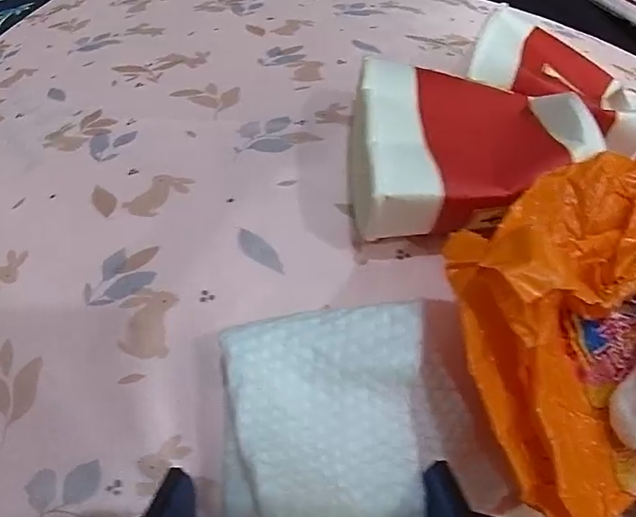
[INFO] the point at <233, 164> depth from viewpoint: 19 cm
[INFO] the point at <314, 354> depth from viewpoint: 13 cm
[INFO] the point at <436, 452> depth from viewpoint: 12 cm
